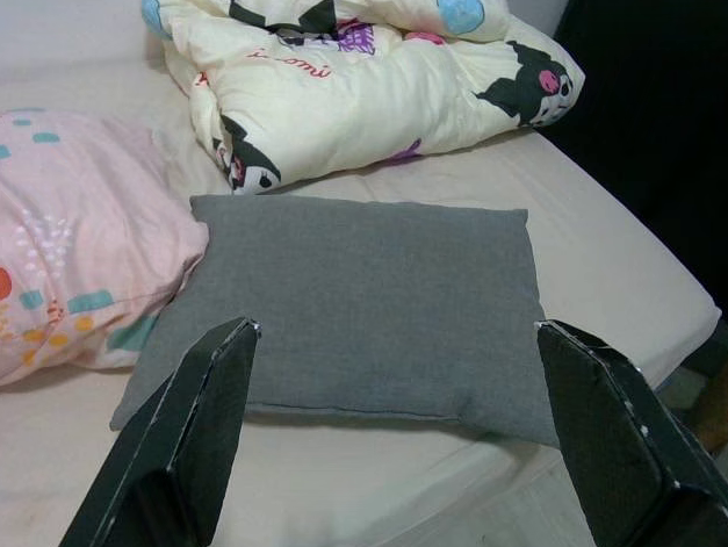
Taking depth into account, what's the distance between the spot at pixel (x=669, y=458) and the spot at pixel (x=297, y=282) (mm)?
Answer:
379
Depth reading at the spot at pixel (x=669, y=458) (mm)?
Answer:
67
200 mm: is the spot at pixel (x=489, y=228) farther than that from the camera?
Answer:
Yes.
how much behind the spot at pixel (x=288, y=431) is the spot at pixel (x=275, y=124)
Measure in mm.
Answer:
168
